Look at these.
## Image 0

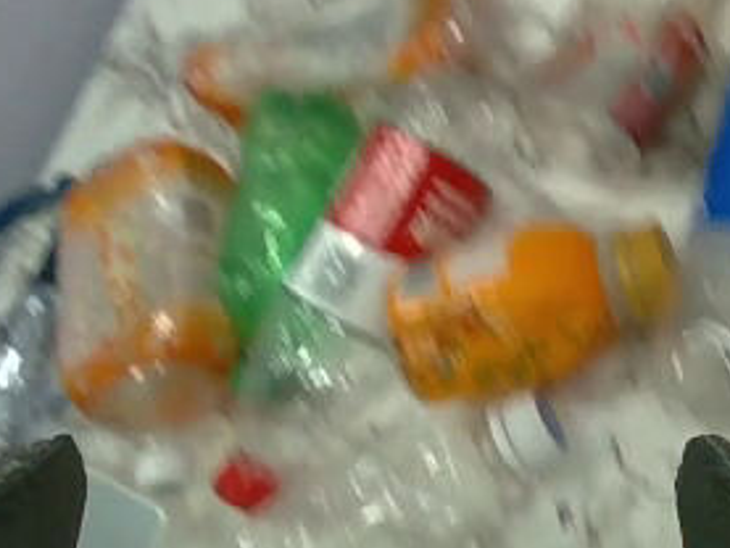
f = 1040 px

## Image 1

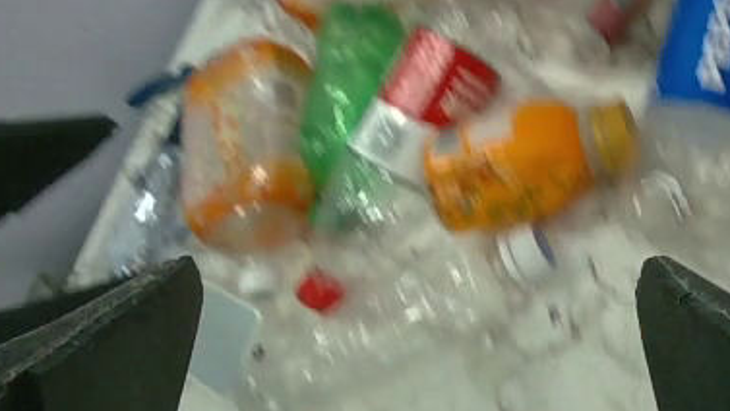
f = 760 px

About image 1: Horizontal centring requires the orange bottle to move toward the left.
